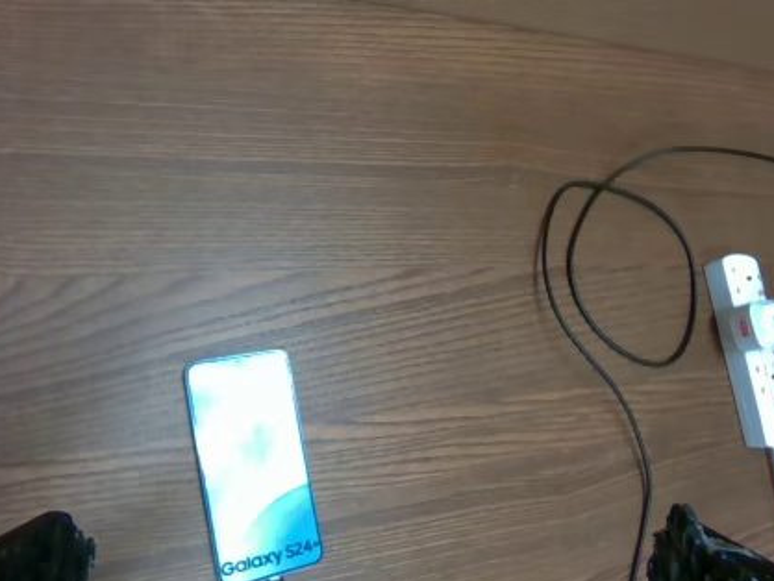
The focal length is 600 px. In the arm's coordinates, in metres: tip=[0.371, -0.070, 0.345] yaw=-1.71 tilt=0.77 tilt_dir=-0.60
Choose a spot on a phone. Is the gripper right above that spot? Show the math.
Phone: pixel (247, 424)
Going straight down, the gripper lands at: (169, 485)
Error right in the image ≈ 0.049 m
Error up in the image ≈ 0.042 m
Image right, in the arm's axes = (cos(yaw), sin(yaw)) = (cos(-1.71), sin(-1.71)) = (-0.139, -0.990)
Image up, in the arm's axes = (-sin(yaw), cos(yaw)) = (0.990, -0.139)
Move = error right * image right + error up * image up = 0.049 * (-0.139, -0.990) + 0.042 * (0.990, -0.139) = (0.035, -0.054) m
Target = tip + move = (0.371, -0.070) + (0.035, -0.054) = (0.406, -0.124) m
Distance to move = sqrt(0.035^2 + (-0.054)^2) = 0.064 m
Lined up (within 0.02 m)? 0.064 >= 0.02, so no
